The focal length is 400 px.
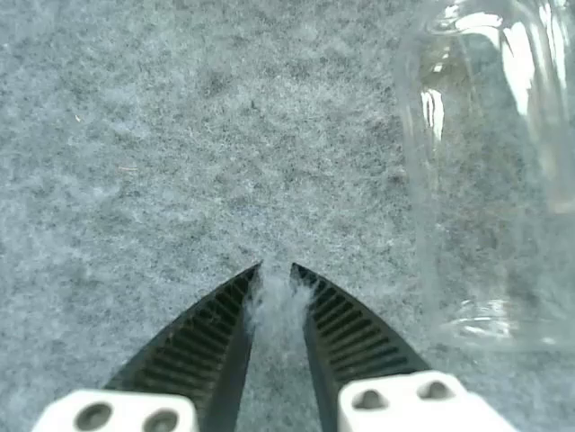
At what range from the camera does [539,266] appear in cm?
13.3

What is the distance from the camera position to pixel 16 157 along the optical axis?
0.484 feet

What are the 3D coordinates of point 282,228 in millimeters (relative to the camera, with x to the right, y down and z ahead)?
(-2, 4, 139)

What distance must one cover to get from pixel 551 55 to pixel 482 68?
0.079ft

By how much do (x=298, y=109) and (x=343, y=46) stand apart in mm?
27

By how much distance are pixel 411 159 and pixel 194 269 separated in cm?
8.4

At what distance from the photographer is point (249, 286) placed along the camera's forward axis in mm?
122

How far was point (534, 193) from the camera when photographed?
0.135 metres

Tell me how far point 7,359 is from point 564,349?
0.616 ft

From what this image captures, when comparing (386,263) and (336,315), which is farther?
(386,263)

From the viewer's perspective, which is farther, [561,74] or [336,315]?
[561,74]

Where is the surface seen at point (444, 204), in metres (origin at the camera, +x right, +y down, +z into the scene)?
(0.053, -0.004, 0.137)

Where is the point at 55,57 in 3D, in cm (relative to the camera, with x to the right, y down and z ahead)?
(-8.6, -5.9, 15.0)

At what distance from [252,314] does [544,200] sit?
0.103 meters

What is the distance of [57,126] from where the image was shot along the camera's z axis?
0.484 feet

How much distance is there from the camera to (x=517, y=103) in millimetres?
138

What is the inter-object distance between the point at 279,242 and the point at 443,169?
0.061 meters

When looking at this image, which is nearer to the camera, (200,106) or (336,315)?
(336,315)

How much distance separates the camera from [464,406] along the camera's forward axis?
0.073m

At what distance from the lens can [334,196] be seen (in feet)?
0.457

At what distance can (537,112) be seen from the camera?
0.452 feet
